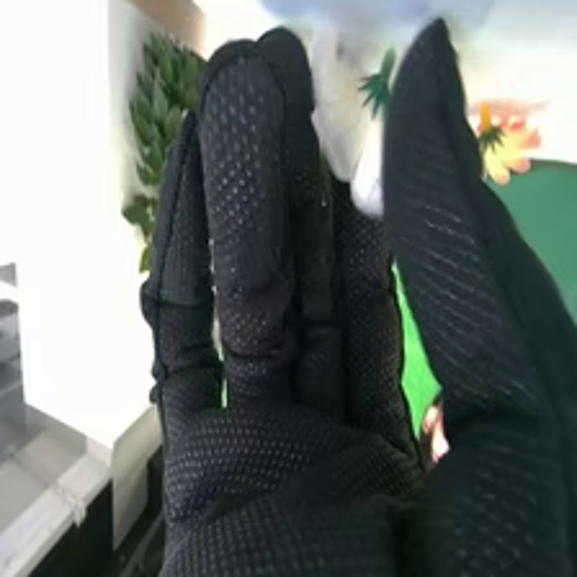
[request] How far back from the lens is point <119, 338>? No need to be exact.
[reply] 2.0 meters
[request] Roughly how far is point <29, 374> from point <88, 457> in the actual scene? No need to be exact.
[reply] 0.5 meters
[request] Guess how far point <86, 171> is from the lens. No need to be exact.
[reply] 1.7 meters
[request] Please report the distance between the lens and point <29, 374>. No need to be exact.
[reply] 2.0 meters
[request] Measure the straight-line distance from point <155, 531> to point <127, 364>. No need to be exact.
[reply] 0.7 meters
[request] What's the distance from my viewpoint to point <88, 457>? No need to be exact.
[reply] 1.9 meters
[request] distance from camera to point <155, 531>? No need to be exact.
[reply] 1.9 meters
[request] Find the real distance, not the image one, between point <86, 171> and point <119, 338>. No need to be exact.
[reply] 0.6 meters
